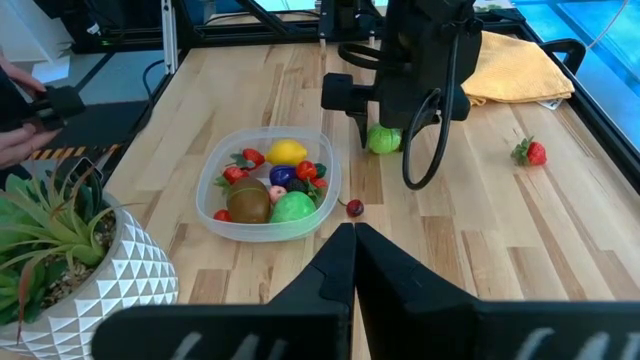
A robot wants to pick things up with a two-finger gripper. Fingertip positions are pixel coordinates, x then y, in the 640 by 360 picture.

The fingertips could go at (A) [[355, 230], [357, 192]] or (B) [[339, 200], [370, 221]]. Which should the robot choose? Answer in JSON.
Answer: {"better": "A", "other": "blocked"}

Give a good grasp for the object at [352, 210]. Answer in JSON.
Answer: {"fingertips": [[349, 197], [362, 222]]}

